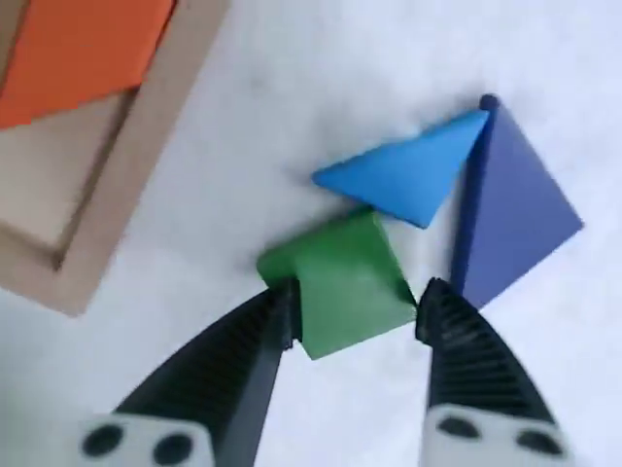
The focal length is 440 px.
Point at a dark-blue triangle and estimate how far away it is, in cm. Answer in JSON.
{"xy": [515, 208], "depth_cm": 11.9}
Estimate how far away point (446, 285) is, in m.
0.117
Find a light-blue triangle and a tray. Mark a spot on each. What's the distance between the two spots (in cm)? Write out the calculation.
Light-blue triangle: pixel (403, 175), depth ≈ 10.8 cm
Tray: pixel (137, 186), depth ≈ 10.3 cm
Gap in the image plane ≈ 6.4 cm
Depth gap = 10.8 - 10.3 = 0.5 cm
Distance = √(gap in the image plane² + depth gap²) = √(6.4² + 0.5²) = 6.4 cm
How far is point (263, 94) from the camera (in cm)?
10.9
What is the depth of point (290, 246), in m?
0.116
